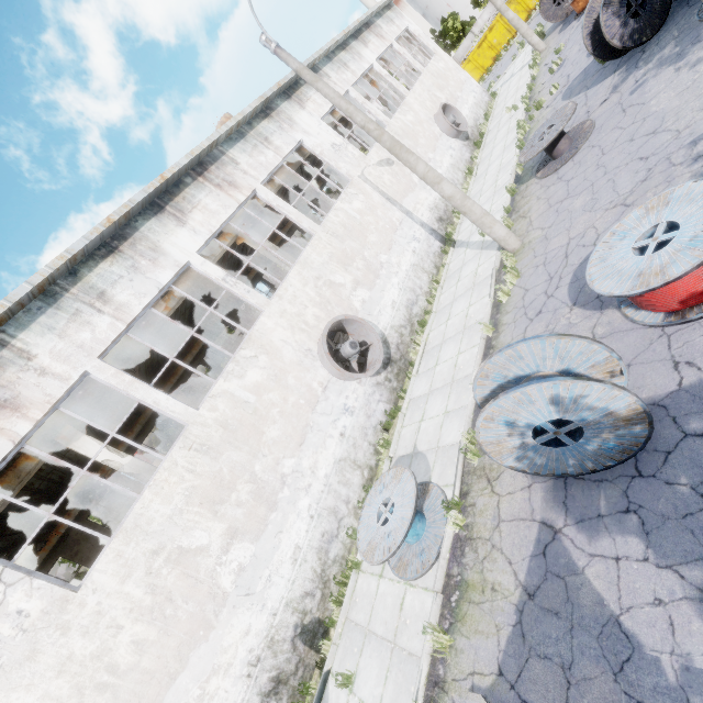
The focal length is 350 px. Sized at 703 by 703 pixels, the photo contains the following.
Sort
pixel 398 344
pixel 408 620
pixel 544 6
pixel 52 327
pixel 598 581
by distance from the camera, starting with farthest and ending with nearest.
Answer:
1. pixel 544 6
2. pixel 398 344
3. pixel 52 327
4. pixel 408 620
5. pixel 598 581

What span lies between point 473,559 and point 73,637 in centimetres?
756

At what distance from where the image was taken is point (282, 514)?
9062 millimetres

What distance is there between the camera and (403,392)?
1190 centimetres

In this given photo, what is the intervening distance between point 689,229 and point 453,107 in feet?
69.6

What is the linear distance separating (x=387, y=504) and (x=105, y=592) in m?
5.93

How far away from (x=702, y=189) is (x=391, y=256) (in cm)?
1034

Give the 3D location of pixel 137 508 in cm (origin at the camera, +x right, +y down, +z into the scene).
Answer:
(-471, 345, 774)

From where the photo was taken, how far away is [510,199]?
13297mm

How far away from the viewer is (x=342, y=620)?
814 cm

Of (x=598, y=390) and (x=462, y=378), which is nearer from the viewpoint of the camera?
(x=598, y=390)

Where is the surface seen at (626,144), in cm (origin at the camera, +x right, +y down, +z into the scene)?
(694, -522, 887)

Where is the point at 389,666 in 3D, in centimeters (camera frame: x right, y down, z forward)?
(69, 573, 639)

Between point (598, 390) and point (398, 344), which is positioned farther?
point (398, 344)

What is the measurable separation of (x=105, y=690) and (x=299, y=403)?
683 centimetres

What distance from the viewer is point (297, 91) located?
15.9 metres

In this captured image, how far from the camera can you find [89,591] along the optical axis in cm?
691

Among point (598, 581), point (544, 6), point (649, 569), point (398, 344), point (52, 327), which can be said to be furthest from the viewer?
point (544, 6)

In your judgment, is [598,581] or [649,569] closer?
[649,569]

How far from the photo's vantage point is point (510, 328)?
29.0ft

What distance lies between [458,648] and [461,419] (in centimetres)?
434

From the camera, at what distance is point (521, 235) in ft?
36.2

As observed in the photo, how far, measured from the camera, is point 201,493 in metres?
8.40
